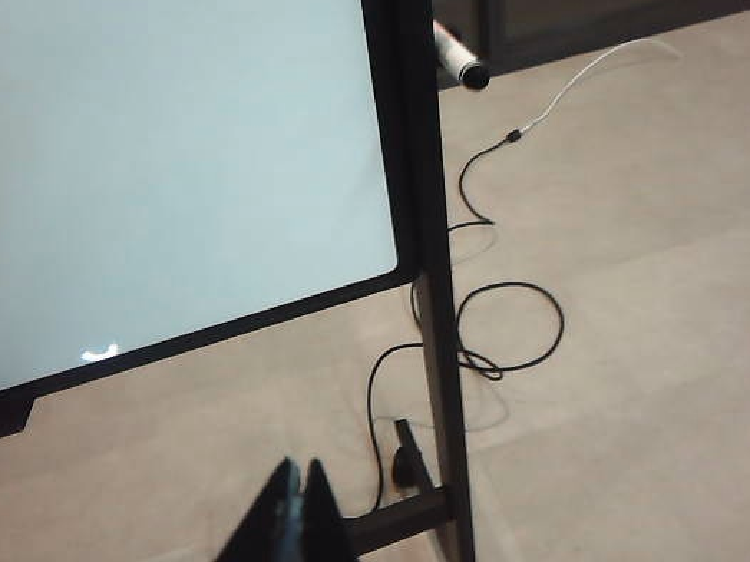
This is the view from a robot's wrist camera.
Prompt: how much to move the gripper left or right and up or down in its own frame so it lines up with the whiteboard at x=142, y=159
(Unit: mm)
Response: left by 126, then down by 91

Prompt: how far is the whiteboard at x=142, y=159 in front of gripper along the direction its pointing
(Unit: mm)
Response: 279

